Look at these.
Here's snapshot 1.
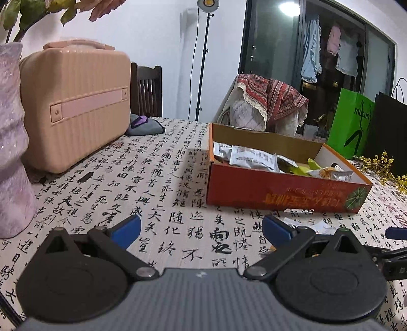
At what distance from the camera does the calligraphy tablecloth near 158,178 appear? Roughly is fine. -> Approx. 0.33m.
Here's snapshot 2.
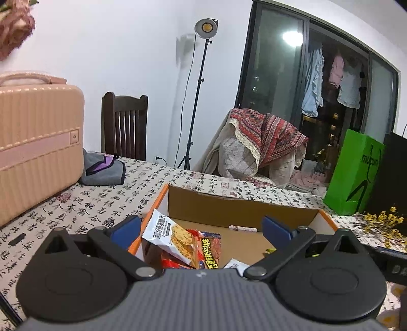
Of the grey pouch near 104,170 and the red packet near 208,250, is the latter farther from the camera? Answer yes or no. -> No.
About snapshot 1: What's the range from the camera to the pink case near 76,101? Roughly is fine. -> Approx. 0.28m.
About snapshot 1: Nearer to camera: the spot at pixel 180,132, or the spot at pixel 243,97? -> The spot at pixel 180,132.
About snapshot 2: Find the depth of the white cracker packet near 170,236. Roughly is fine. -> Approx. 0.22m.
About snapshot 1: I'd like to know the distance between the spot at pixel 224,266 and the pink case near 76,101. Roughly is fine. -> Approx. 0.35m.
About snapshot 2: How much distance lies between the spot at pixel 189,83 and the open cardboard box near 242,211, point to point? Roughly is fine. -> Approx. 1.50m.
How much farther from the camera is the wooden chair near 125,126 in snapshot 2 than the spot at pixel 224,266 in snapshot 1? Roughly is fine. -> 0.67m.
